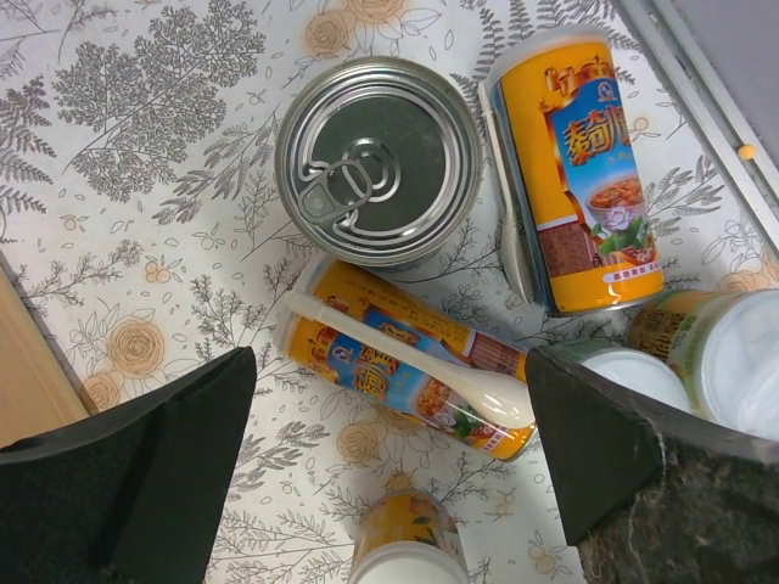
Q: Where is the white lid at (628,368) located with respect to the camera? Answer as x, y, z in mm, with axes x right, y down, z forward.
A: (115, 34, 232)
